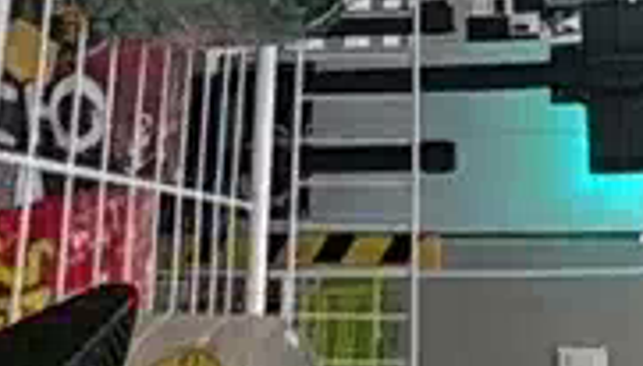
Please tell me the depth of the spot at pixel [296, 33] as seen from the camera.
0.30 metres
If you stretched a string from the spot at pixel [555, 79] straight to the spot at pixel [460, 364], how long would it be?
0.98 metres
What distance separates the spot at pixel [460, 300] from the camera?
2.09 metres
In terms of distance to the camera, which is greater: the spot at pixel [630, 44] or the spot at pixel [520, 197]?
The spot at pixel [520, 197]
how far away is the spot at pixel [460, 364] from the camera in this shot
2.06 metres
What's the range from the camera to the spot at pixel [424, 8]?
1.70 metres
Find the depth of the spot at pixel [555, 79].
1.33 metres
